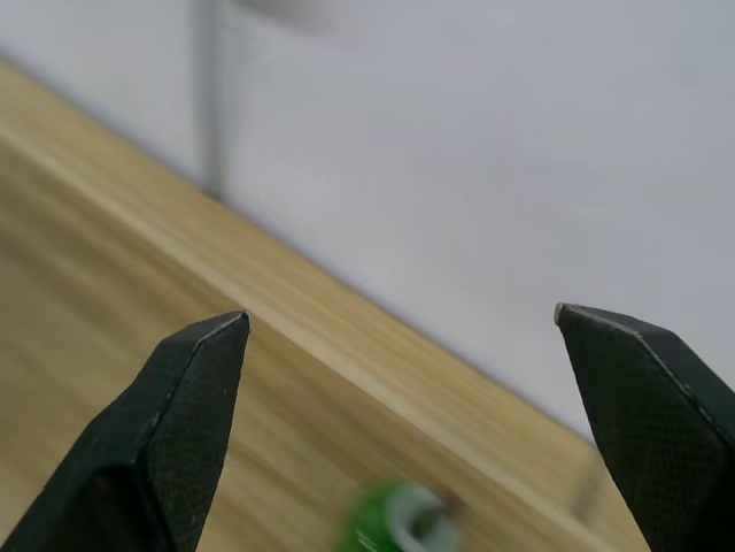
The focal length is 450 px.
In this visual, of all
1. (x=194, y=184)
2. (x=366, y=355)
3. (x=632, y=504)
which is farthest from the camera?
(x=194, y=184)

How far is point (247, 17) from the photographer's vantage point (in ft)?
0.83

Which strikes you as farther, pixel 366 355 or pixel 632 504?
pixel 366 355

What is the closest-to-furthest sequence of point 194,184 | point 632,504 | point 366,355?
point 632,504 < point 366,355 < point 194,184

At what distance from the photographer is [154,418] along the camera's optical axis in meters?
0.06

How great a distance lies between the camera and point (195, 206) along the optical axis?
295 millimetres

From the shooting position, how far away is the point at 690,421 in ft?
0.20

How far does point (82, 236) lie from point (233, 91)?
0.13 meters

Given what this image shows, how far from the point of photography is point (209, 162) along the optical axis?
33.9 centimetres

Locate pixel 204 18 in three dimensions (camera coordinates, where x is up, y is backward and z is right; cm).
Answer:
(16.0, -26.9, -9.8)

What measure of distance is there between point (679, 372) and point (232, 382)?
0.257 ft

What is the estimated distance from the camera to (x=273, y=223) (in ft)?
1.08

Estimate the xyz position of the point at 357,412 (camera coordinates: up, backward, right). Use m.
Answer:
(-0.065, -0.224, -0.004)

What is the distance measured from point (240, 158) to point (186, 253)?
0.302 feet

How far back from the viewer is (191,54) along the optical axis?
0.957ft

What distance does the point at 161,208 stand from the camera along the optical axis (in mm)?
285

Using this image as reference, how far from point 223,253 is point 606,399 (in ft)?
0.78

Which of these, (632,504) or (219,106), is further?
(219,106)

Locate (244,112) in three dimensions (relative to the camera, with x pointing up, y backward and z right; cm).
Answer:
(11.1, -29.4, -8.1)

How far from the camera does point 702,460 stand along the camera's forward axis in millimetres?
59

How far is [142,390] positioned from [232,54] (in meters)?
0.26

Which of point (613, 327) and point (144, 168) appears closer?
point (613, 327)

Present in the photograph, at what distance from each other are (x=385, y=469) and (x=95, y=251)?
0.631 feet
